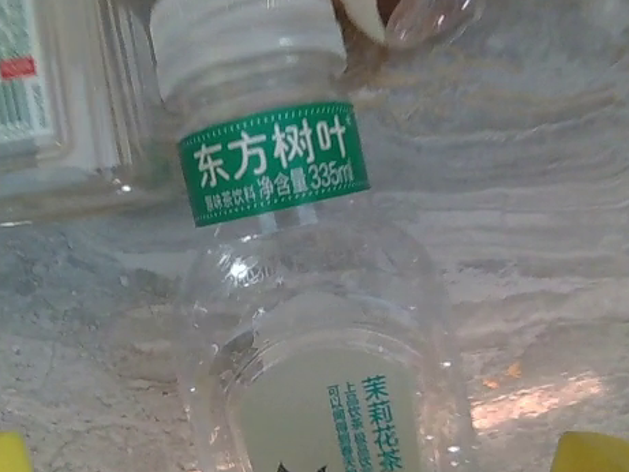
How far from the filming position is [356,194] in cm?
11.0

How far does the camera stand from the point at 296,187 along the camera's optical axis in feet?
0.34

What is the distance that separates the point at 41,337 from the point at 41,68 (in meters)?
0.09

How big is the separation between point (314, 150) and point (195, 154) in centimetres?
2.4

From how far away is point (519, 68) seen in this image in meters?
0.15

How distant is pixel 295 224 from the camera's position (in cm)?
10.3

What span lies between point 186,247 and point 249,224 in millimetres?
50

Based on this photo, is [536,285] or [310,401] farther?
[536,285]

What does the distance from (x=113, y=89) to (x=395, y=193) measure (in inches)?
3.20

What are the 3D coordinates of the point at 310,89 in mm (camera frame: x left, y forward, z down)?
(1, 106, -29)

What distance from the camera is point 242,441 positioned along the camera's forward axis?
9.7 cm

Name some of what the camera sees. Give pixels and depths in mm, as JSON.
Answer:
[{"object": "green-labelled bottle", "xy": [302, 343], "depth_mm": 97}]

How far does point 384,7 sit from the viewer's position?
107 mm

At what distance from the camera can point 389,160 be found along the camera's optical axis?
0.496 feet

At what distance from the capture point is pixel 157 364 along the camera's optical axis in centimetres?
14.9

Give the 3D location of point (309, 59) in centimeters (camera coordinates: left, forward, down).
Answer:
(0.1, 10.8, -3.5)
